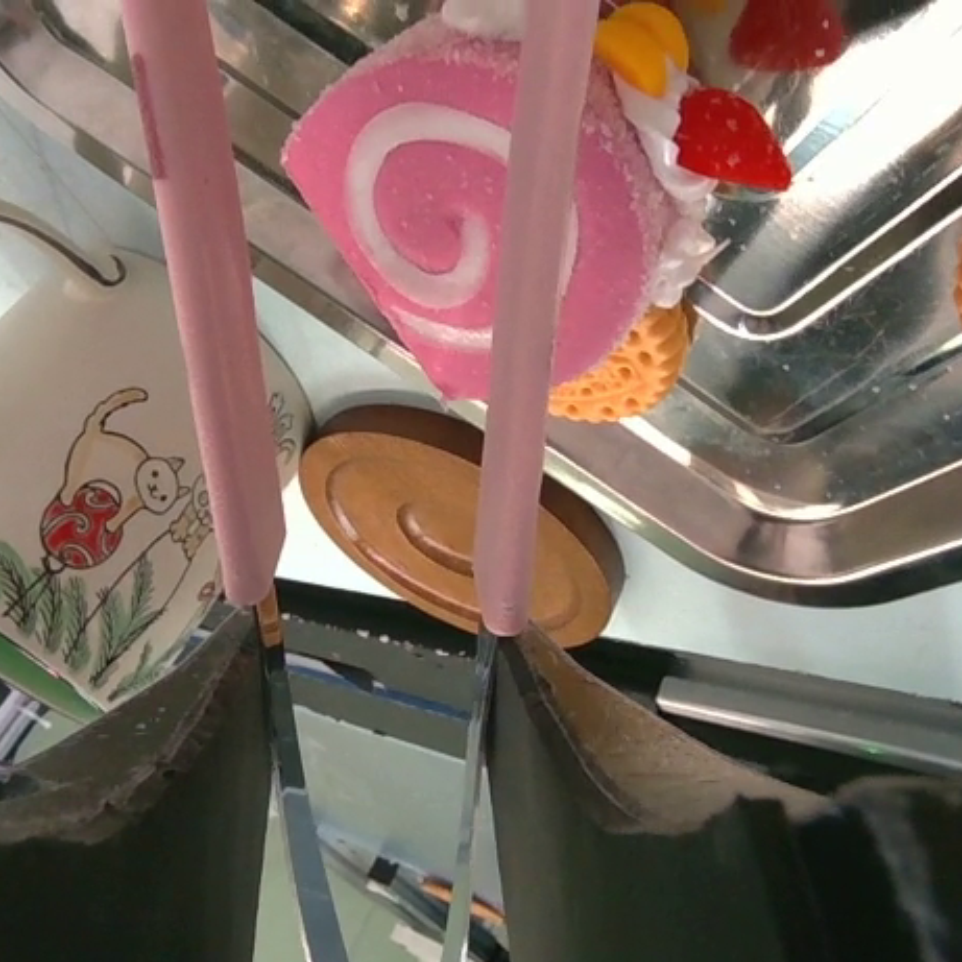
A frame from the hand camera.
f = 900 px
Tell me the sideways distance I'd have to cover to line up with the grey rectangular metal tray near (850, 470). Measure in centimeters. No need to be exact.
right 10
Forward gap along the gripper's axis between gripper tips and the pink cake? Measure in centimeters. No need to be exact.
4
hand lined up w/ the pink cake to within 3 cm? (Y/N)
N
